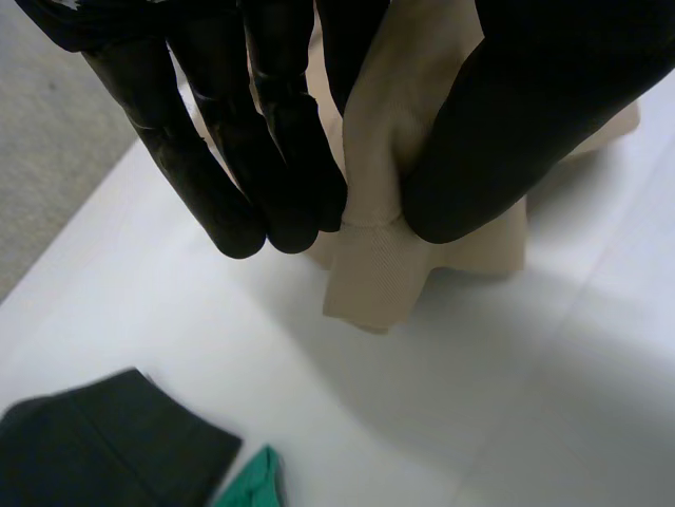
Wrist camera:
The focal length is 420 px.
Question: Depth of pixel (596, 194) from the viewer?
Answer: Approx. 6.5 inches

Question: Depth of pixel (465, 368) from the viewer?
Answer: Approx. 6.0 inches

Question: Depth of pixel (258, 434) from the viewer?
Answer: Approx. 7.1 inches

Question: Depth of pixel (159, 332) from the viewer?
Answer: Approx. 10.5 inches

